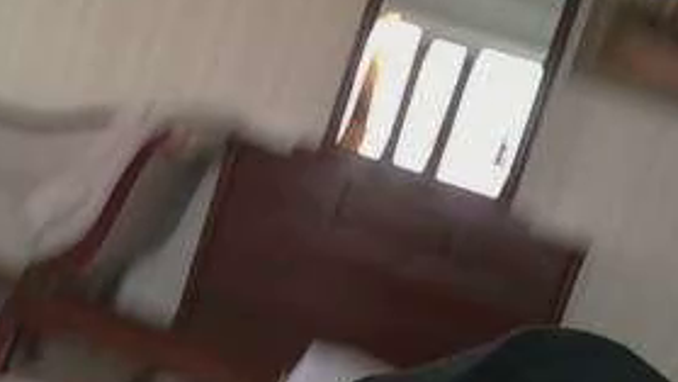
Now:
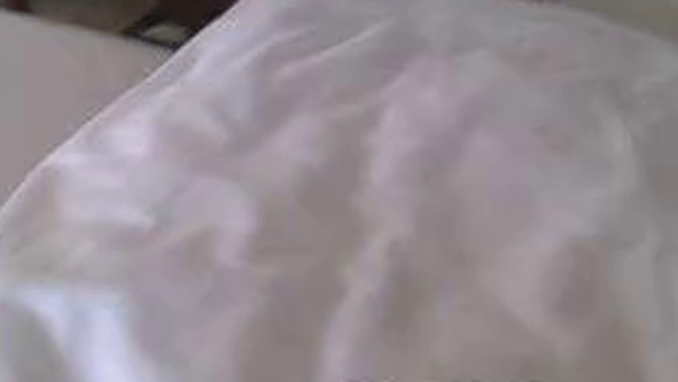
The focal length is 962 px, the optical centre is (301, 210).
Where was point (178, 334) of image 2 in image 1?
out of view
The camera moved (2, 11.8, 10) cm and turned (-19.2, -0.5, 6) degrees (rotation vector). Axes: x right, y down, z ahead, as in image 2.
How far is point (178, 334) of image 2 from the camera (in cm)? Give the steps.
In image 1: out of view, so can't triangulate
Depth ≈ 43.7 cm
